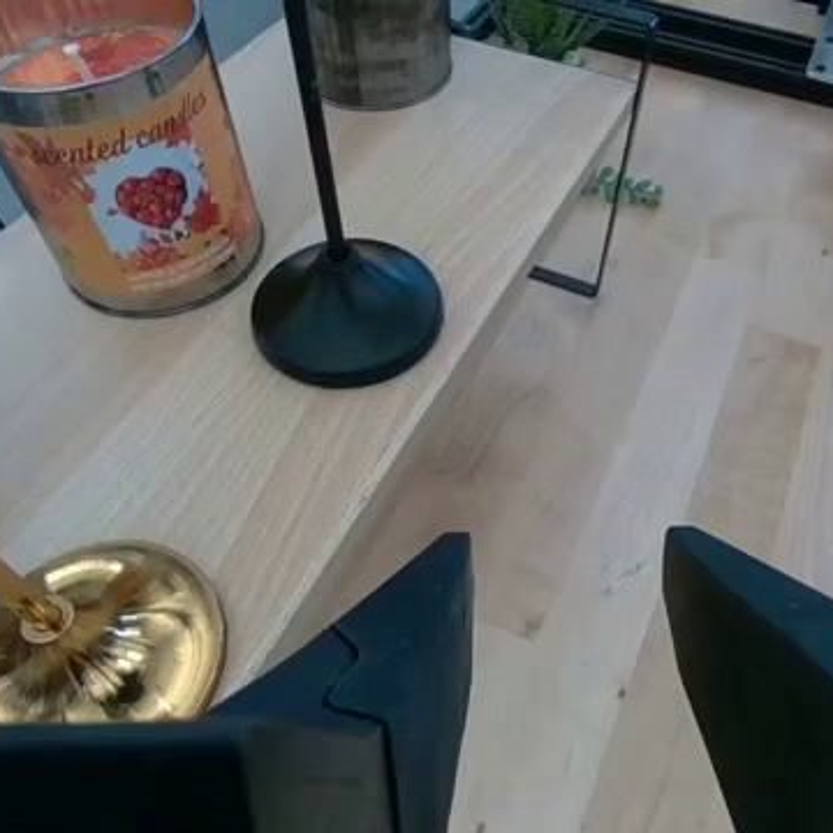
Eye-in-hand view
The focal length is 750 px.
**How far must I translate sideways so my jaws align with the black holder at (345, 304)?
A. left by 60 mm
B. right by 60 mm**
A. left by 60 mm

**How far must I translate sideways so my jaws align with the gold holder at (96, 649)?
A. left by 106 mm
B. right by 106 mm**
A. left by 106 mm

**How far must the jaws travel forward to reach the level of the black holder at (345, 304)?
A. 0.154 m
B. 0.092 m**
A. 0.154 m

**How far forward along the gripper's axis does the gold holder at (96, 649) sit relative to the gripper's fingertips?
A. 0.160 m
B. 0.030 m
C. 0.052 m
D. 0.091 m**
C. 0.052 m

